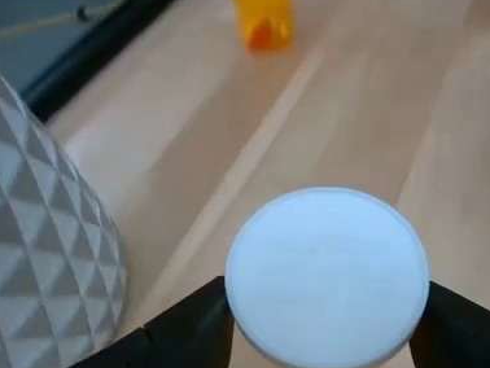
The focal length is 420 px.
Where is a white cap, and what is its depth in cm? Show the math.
Location: (327, 275)
Edges: (226, 280), (428, 280)
Size in pixels = 428 - 226 = 202 px
Physical size ≈ 4.5 cm
Distance = focal length · physical size / size in pixels = 420 · 4.5 / 202 = 9.4 cm
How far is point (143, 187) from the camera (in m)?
0.24
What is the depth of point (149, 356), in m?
0.07
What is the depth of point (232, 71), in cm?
30.0
